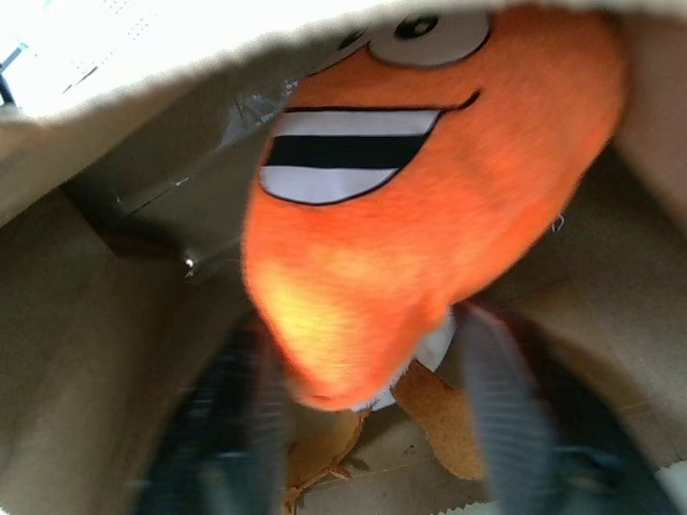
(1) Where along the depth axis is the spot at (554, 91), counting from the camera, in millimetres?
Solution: 81 mm
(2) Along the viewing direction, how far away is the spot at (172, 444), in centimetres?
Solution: 6.4 cm
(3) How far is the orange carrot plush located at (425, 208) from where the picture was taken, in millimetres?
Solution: 76 mm
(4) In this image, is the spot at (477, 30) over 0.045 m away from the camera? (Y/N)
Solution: Y
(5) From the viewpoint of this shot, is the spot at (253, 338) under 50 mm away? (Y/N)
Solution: N
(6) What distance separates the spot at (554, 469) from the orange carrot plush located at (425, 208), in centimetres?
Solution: 4.3 cm
